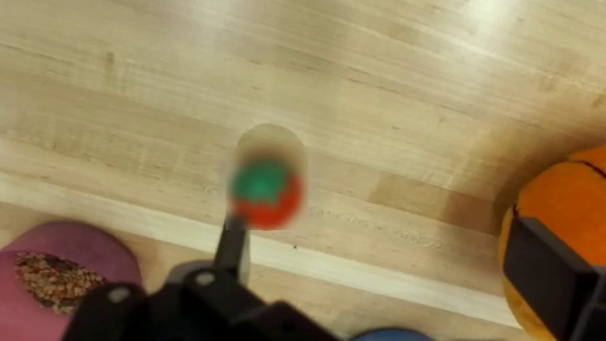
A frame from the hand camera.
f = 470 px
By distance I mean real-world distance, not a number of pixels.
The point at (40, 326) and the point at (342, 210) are 25.5 cm apart.
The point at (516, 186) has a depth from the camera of 31.4 cm.
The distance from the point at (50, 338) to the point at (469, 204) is 33.1 cm.
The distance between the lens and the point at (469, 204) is 32.3 cm.
